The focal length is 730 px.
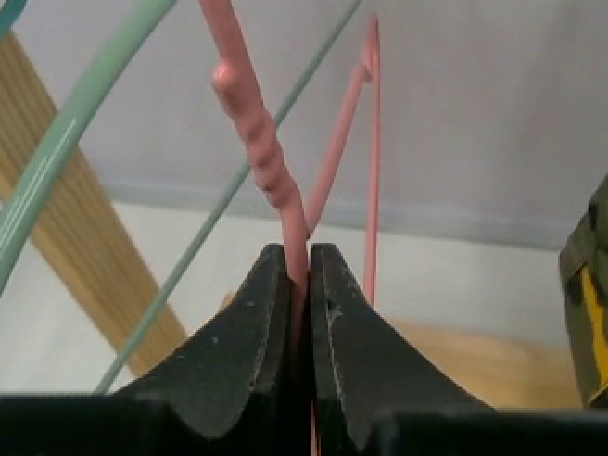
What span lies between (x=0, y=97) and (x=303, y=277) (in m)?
0.231

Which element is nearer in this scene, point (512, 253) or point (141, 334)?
point (141, 334)

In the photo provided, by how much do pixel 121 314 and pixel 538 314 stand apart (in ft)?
1.336

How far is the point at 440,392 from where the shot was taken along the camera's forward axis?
0.083 m

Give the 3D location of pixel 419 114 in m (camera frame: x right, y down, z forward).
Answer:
(0.104, -0.103, 0.644)

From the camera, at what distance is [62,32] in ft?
2.174

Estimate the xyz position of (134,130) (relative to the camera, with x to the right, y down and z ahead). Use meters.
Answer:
(-0.178, -0.103, 0.765)

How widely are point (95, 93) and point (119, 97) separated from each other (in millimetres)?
525

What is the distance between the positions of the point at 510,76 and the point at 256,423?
56.0 centimetres

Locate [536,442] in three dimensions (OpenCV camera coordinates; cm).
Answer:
(1.1, 1.0, 3.4)

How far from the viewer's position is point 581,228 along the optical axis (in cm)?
44.5

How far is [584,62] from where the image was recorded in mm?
553

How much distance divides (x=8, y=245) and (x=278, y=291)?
0.116 metres

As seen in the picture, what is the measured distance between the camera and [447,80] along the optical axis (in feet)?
1.981

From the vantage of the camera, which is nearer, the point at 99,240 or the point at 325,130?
the point at 99,240

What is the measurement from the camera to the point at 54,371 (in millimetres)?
728

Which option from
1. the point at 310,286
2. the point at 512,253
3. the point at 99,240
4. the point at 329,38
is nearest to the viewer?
the point at 310,286

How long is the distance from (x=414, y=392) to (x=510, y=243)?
67.5 centimetres

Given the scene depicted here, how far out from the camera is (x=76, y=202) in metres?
0.380

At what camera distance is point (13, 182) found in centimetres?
32.9

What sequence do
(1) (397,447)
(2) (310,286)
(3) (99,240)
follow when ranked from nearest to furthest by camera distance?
1. (1) (397,447)
2. (2) (310,286)
3. (3) (99,240)

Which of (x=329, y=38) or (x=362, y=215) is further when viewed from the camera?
(x=362, y=215)

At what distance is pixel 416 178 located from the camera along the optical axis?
72.2 cm
